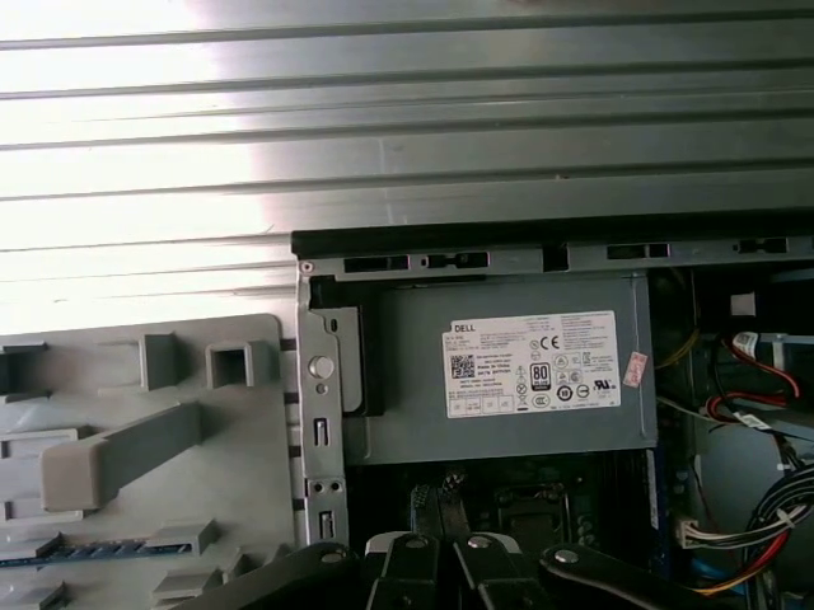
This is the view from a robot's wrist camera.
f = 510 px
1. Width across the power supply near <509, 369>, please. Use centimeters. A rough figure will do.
To grasp the power supply near <509, 369>, the gripper must open about 8cm.
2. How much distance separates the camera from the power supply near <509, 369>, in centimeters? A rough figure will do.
Relative to the camera, the power supply near <509, 369> sits at a depth of 22cm.
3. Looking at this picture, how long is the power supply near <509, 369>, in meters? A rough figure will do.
Judging from the image, the power supply near <509, 369> is about 0.11m long.
